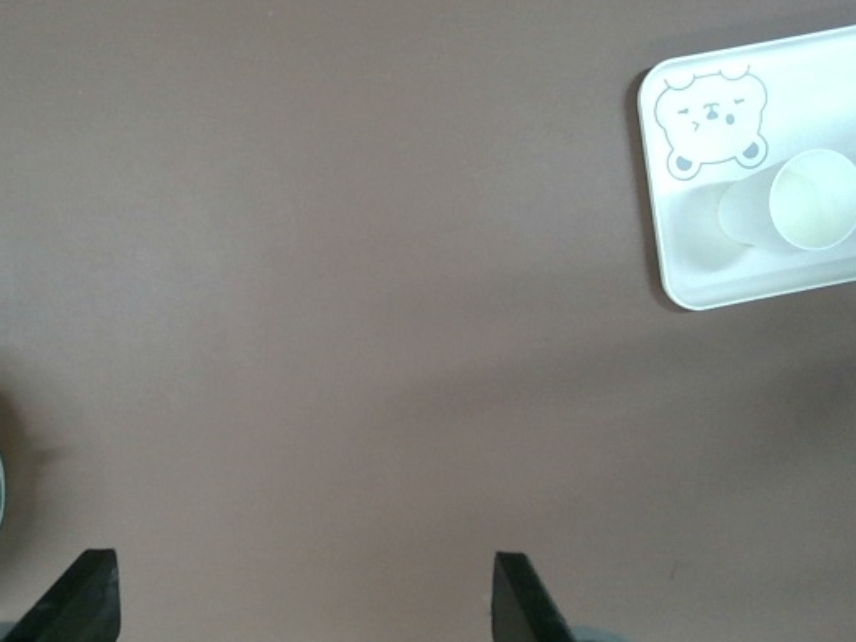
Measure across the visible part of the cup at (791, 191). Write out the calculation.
Real size ≈ 7.1 cm
Endpoints: (791, 158), (791, 247)
Size in pixels = 247 - 158 = 89 px
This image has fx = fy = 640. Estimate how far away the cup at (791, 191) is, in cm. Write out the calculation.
Distance from the camera = focal length · real size / size in pixels = 640 · 7.1 / 89 = 51.1 cm
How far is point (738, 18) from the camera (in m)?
0.557
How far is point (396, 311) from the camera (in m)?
0.569
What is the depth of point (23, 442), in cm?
56.8
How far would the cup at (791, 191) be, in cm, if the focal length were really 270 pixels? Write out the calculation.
Distance from the camera = focal length · real size / size in pixels = 270 · 7.1 / 89 = 21.5 cm
